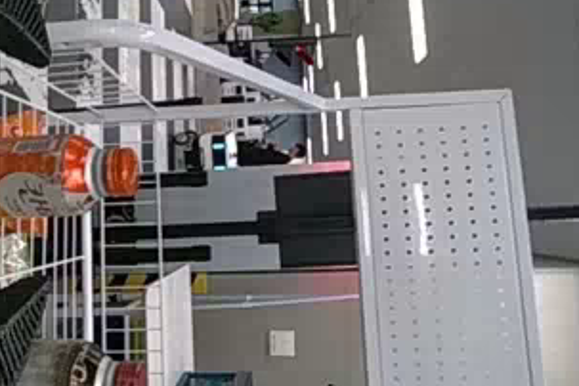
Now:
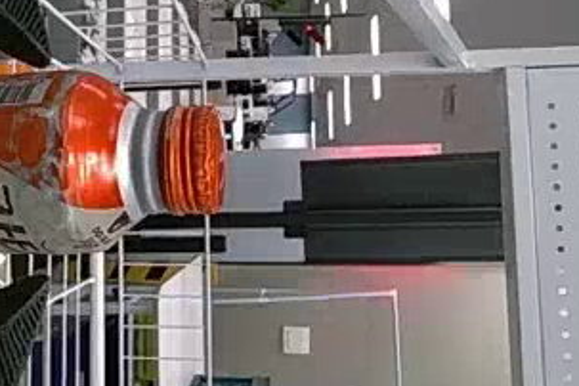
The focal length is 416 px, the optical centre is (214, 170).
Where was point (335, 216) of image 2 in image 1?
[302, 223]
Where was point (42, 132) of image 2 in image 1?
[55, 161]
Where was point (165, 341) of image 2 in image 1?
[153, 334]
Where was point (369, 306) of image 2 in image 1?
[346, 309]
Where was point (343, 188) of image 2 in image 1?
[310, 198]
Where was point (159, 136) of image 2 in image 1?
[103, 163]
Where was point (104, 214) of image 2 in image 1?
[80, 195]
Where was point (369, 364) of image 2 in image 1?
[350, 363]
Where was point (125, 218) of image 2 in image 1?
[90, 198]
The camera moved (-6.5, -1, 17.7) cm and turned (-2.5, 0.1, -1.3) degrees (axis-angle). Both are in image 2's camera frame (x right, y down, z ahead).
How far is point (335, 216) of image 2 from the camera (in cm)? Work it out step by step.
Same point in image 1: (302, 223)
Lens distortion: small
With the camera's turn undone = (302, 223) rotated by (2.5, -0.1, 1.3) degrees = (300, 207)
Parallax in x = 300 - 335 = -35 px
Pixels from centre = 300 - 214 = 86 px
Depth = (focal length * move right - pixels from centre * move ahead) / parallax = (416 * (-6.5) - 86 * 17.7) / (-35) = (-2704 - 1522.2) / (-35) = -4226.2 / (-35) = 120.7 cm
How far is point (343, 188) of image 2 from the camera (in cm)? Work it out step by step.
Same point in image 1: (310, 198)
Lens distortion: small
With the camera's turn undone = (310, 198) rotated by (2.5, -0.1, 1.3) degrees = (309, 182)
Parallax in x = 309 - 343 = -34 px
Pixels from centre = 309 - 214 = 95 px
Depth = (focal length * move right - pixels from centre * move ahead) / parallax = (416 * (-6.5) - 95 * 17.7) / (-34) = (-2704 - 1681.5) / (-34) = -4385.5 / (-34) = 129.0 cm
